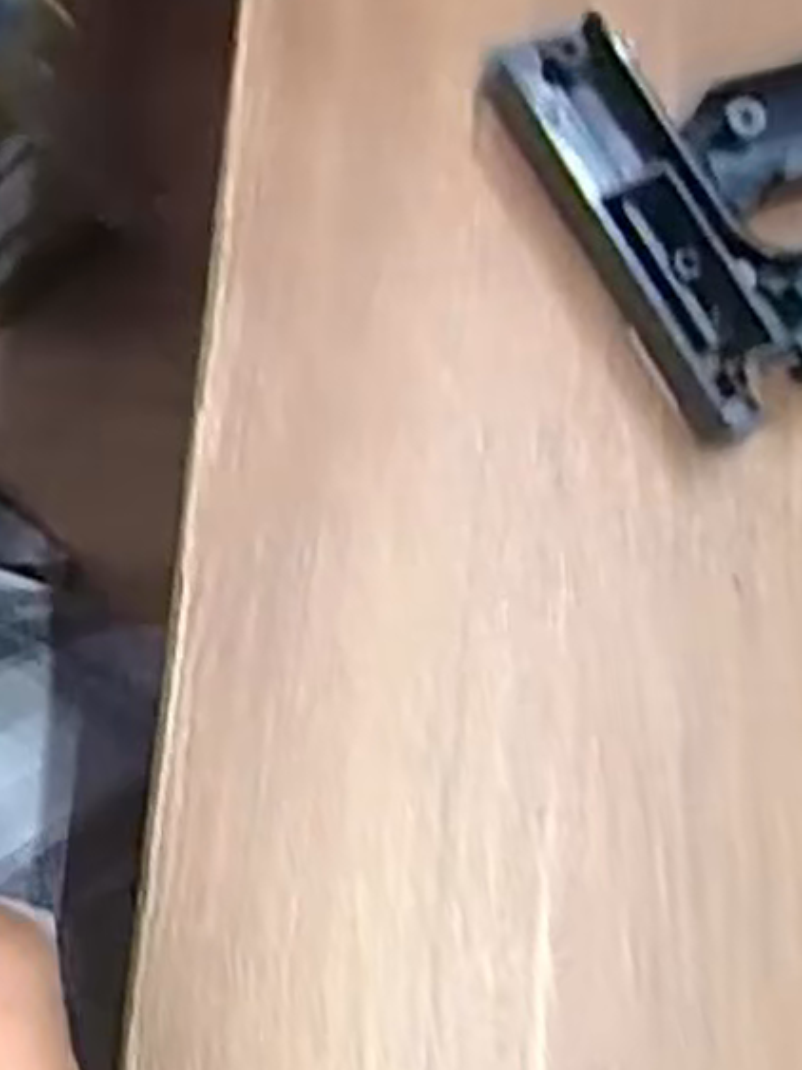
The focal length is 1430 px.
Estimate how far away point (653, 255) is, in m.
0.220
